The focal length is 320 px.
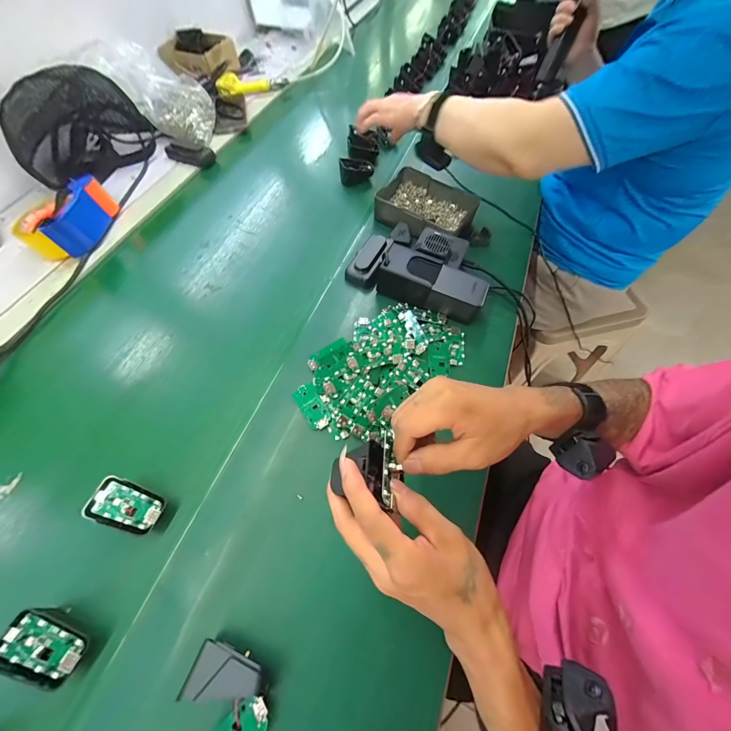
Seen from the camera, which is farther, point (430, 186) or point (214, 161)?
point (214, 161)

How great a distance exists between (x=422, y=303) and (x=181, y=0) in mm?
1137

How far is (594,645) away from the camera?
318 millimetres

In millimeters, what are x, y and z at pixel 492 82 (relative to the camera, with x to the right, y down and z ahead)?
(329, -732, 820)

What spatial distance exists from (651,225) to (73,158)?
3.874ft

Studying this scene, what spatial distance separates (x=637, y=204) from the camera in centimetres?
54.5

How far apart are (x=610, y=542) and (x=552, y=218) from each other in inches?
23.34

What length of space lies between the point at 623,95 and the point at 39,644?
2.877ft

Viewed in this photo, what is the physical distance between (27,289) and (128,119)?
43.4 centimetres

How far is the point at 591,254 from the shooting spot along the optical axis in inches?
24.83

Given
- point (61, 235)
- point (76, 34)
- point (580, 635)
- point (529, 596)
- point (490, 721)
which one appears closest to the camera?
point (490, 721)

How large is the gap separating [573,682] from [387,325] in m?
0.38

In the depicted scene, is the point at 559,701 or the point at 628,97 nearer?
the point at 559,701

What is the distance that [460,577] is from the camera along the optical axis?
213mm

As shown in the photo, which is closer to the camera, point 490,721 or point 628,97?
point 490,721

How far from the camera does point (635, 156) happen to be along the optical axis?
467 mm

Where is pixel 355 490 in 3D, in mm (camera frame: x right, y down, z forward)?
(-7, 84, 215)

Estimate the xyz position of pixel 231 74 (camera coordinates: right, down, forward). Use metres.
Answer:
(-0.344, -0.750, 0.815)

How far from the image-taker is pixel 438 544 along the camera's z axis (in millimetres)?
227

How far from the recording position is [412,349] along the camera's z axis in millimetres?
440

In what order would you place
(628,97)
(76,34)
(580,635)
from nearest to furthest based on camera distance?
1. (580,635)
2. (628,97)
3. (76,34)

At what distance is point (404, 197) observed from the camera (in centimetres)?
61.0

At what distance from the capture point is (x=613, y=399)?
0.33m
